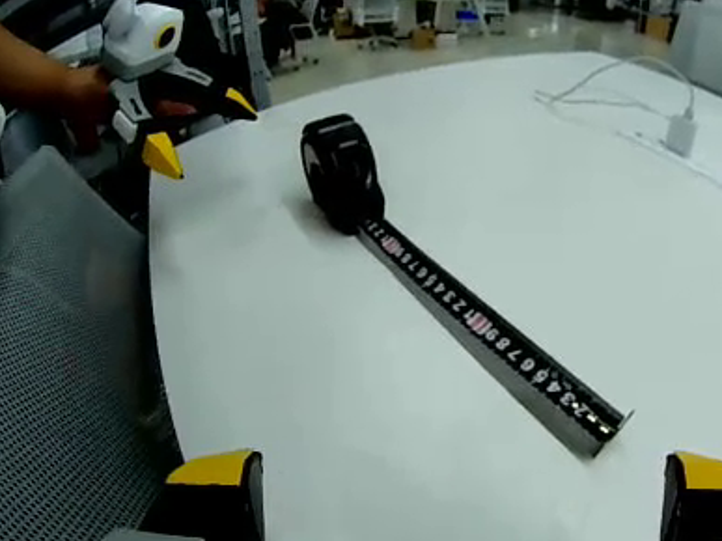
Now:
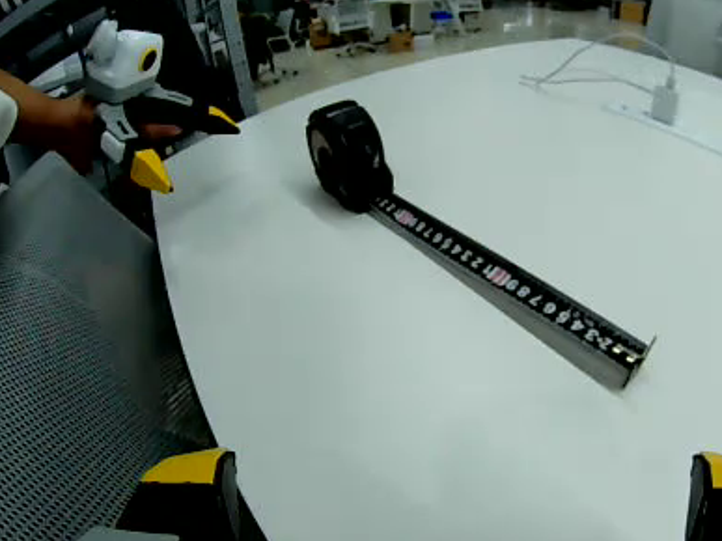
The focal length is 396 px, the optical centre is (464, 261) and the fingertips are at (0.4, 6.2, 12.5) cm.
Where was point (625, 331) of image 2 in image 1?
[603, 399]
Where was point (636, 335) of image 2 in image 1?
[613, 404]
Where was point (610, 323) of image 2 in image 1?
[589, 389]
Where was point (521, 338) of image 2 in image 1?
[495, 392]
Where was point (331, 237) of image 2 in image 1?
[317, 258]
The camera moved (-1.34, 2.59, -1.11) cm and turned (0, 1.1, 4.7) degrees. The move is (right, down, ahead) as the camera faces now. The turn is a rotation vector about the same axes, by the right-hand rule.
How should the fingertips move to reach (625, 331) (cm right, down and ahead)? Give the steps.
Same point in image 1: (603, 399)
Lens distortion: too large to triangulate
Depth ≈ 19.8 cm
Right of the camera ≈ 8.7 cm
Down from the camera ≈ 3.7 cm
From the fingertips = (right, down, depth) − fingertips = (8.7, 3.7, 19.8) − (0.4, 6.2, 12.5) = (8.3, -2.5, 7.3) cm
If I closed now, would that point be between the fingertips? no
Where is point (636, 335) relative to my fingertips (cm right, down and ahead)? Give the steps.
Same point in image 1: (613, 404)
Lens distortion: too large to triangulate
Depth ≈ 20.5 cm
Right of the camera ≈ 9.6 cm
Down from the camera ≈ 4.1 cm
From the fingertips = (right, down, depth) − fingertips = (9.6, 4.1, 20.5) − (0.4, 6.2, 12.5) = (9.2, -2.1, 8.0) cm
If I closed now, would that point be between the fingertips? no
